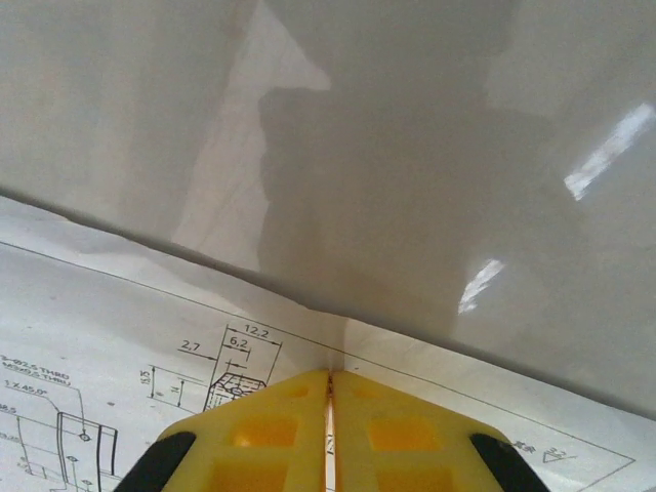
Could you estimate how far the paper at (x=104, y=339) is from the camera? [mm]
Roughly 97mm.

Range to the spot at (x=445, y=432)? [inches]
Roughly 2.5in.

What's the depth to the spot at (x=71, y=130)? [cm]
Roughly 7.1cm.

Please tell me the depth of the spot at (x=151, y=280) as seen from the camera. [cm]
Roughly 8.7cm.

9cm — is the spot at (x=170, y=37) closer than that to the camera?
Yes.

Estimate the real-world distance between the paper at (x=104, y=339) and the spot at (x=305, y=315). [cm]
Roughly 5.1cm.

